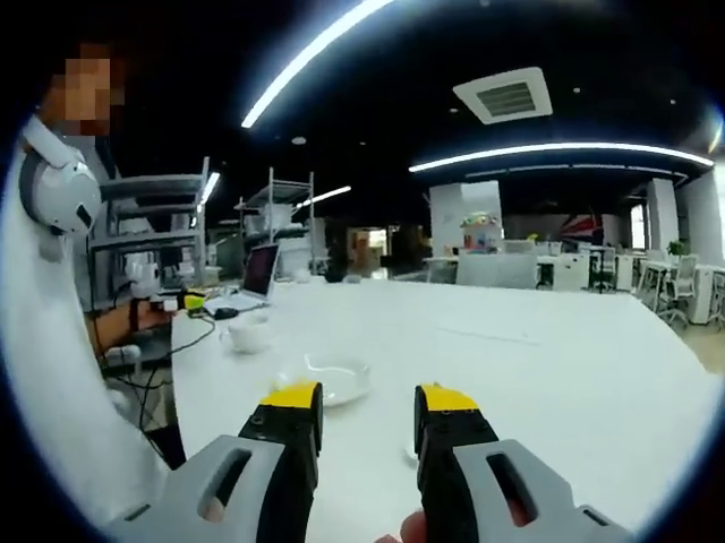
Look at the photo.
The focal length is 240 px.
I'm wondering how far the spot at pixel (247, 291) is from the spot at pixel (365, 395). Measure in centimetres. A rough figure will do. 95
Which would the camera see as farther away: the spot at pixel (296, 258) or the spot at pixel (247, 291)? spot at pixel (296, 258)
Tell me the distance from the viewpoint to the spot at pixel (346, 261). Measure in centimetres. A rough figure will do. 534
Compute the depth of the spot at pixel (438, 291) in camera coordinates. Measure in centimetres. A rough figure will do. 101
